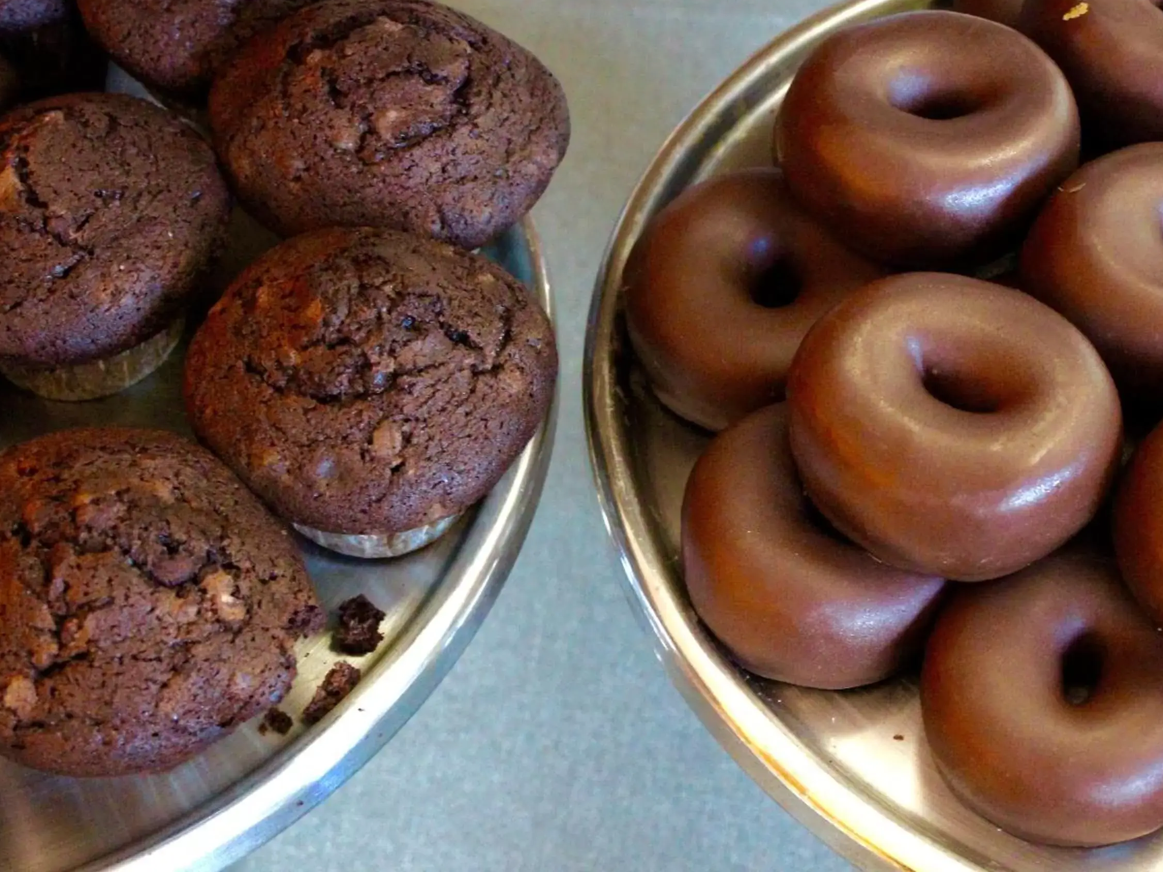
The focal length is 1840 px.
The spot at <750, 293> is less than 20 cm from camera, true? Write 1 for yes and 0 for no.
0
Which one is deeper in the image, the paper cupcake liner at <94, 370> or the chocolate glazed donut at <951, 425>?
The paper cupcake liner.
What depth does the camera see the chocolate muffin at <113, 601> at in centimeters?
38.1 cm.
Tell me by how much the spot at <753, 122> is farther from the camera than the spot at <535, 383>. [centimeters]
7.2 cm.
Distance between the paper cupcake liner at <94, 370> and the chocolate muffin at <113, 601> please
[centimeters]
9.5 cm.
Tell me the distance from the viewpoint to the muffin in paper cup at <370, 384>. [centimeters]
41.1 cm.
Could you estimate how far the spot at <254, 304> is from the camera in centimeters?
42.5 cm.
